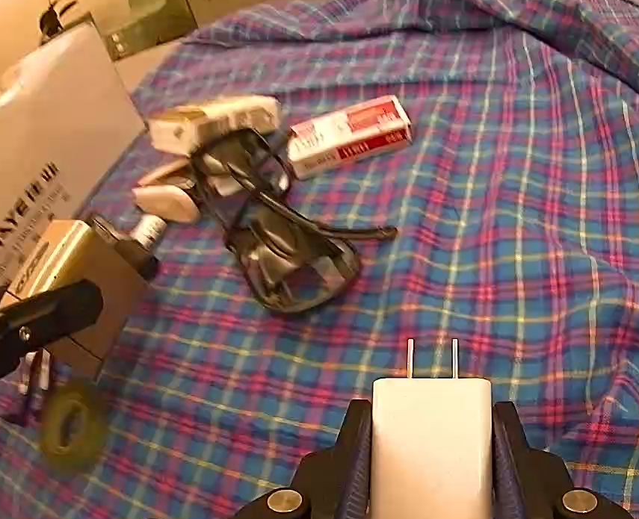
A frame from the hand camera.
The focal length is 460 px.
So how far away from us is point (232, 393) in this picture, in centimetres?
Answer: 18.4 cm
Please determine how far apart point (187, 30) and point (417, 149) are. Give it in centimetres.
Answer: 217.8 cm
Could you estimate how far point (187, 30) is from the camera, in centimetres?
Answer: 199.7 cm
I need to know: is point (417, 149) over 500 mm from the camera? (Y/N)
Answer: N
